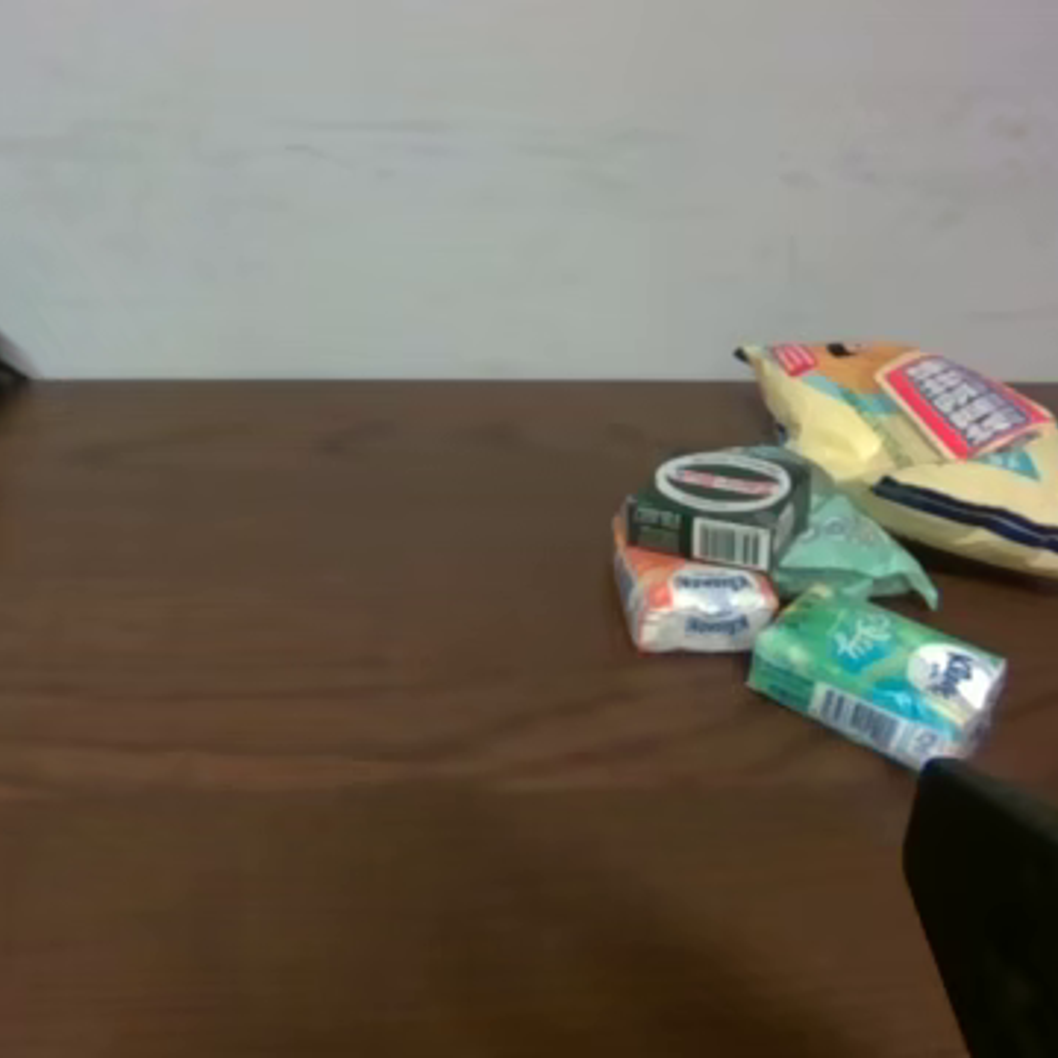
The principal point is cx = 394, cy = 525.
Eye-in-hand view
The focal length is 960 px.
(1) What is the 3D position of the packet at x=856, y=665 relative to the camera, given as x, y, z in m with axes x right, y down, z forward?
Solution: [0.164, 0.050, 0.336]
(2) Measured from the camera, what are the coordinates of the barcode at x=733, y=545 along x right, y down, z forward? Please use m.
Solution: [0.138, 0.008, 0.387]
